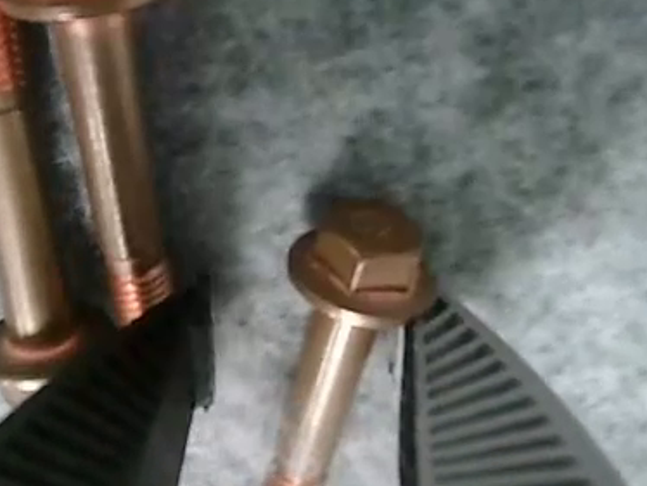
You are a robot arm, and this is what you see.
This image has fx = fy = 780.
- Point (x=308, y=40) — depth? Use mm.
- 95mm
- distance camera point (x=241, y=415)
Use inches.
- 4.9in
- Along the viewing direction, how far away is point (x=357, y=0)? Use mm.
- 93mm
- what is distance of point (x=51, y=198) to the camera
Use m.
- 0.105m
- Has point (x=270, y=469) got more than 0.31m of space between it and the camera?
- no
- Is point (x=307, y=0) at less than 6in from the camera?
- yes
